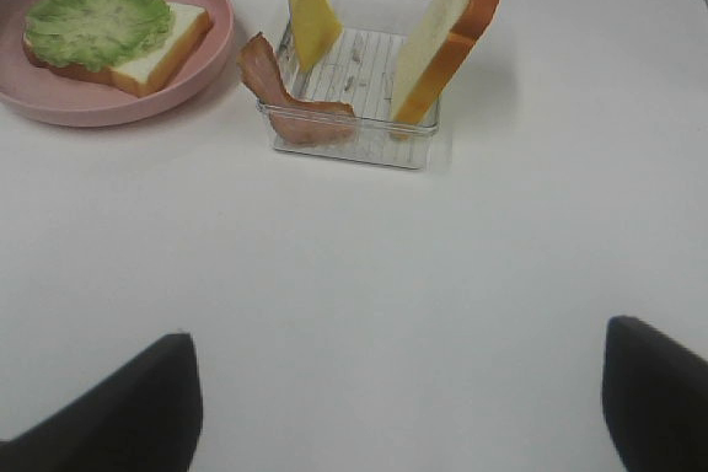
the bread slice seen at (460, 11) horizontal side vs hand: right
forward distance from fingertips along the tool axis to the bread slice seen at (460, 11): 336 millimetres
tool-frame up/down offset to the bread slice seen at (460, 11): up: 48 millimetres
